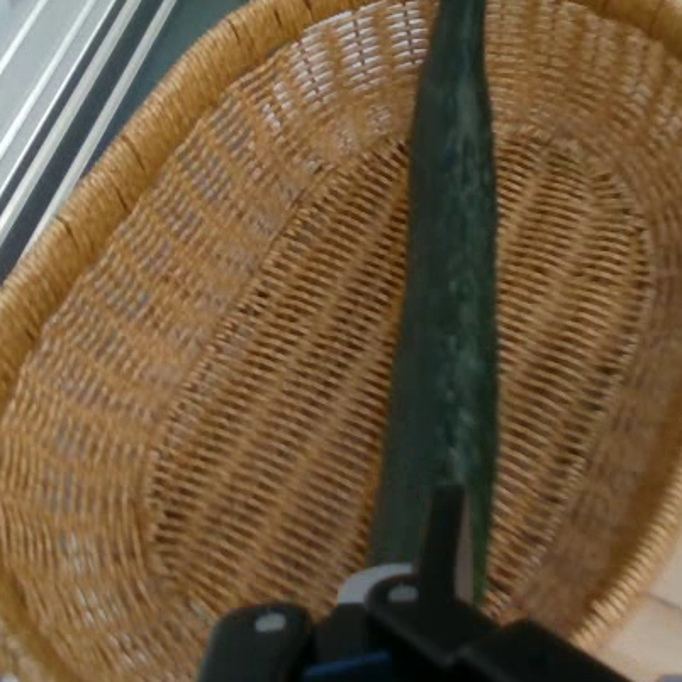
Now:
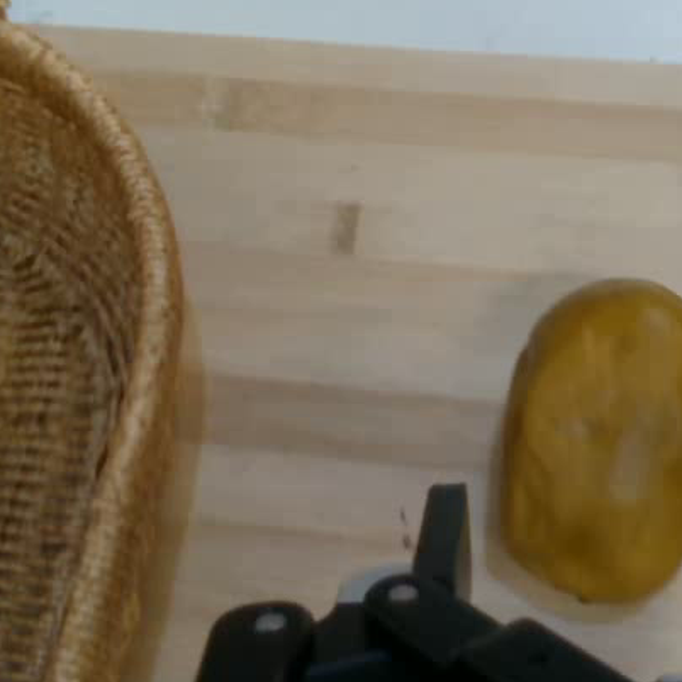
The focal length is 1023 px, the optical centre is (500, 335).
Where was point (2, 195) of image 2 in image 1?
[597, 125]
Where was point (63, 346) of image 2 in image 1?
[628, 239]
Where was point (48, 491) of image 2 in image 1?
[608, 332]
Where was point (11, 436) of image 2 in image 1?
[583, 289]
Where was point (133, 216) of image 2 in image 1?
out of view
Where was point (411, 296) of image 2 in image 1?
out of view
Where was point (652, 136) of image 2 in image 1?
out of view
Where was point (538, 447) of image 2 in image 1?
out of view
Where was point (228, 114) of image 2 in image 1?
out of view
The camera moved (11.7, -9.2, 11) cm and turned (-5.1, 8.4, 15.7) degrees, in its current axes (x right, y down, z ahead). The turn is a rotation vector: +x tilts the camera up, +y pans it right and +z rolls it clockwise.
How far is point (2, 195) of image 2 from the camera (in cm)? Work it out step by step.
In image 1: (597, 125)
Lens distortion: too large to triangulate
Depth by eye ≈ 36.5 cm
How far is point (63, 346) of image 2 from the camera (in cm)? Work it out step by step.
In image 1: (628, 239)
Lens distortion: small
Corrected for the turn = (628, 239) rotated by (5.1, -8.4, -15.7) degrees = (436, 137)
Shift in x = 436 - 63 = 373 px
Pixels from centre = 436 - 500 = -64 px
Depth = (focal length × move right - pixels from centre × move ahead) / shift = (1023 × 11.7 - (-64) × 11) / 373 = (11969.1 - (-704)) / 373 = 12673.1 / 373 = 34.0 cm
